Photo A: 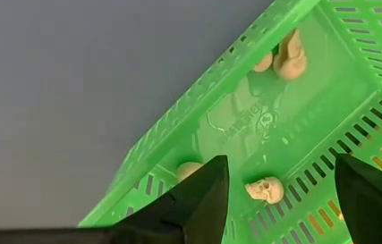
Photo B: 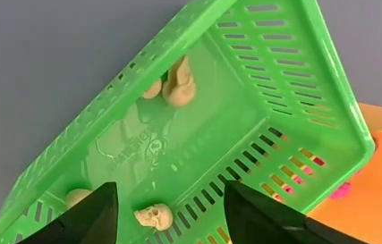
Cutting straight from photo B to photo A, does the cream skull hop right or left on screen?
right
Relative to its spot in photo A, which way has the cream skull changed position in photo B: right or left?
left
